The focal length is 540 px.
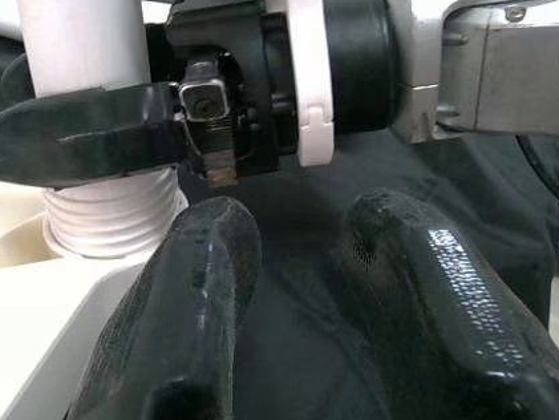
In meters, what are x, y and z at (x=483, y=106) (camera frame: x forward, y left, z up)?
(0.180, -0.067, 0.034)

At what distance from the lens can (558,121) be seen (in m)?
0.18

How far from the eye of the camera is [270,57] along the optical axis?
160 millimetres

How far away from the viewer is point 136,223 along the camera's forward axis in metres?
0.18

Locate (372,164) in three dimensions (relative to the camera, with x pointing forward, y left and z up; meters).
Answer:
(0.312, -0.053, 0.026)

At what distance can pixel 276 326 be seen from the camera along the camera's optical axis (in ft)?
0.69

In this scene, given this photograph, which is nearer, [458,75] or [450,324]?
[450,324]

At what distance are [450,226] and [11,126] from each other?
0.13m

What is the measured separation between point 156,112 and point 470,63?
99mm

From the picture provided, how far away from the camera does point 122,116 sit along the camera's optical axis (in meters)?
0.15

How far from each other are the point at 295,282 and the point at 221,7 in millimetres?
118

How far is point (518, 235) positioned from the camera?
28.6 cm

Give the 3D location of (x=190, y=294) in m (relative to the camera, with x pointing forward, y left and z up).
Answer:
(0.066, 0.011, -0.010)

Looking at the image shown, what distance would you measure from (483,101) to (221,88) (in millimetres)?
88

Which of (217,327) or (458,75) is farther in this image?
(458,75)

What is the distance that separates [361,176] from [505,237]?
0.08m

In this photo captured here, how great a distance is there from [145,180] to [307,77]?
6.4cm

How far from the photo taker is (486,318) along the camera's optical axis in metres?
0.06

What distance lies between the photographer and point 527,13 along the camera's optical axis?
163mm

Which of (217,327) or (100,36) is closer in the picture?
(217,327)

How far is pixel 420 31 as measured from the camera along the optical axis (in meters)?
0.16
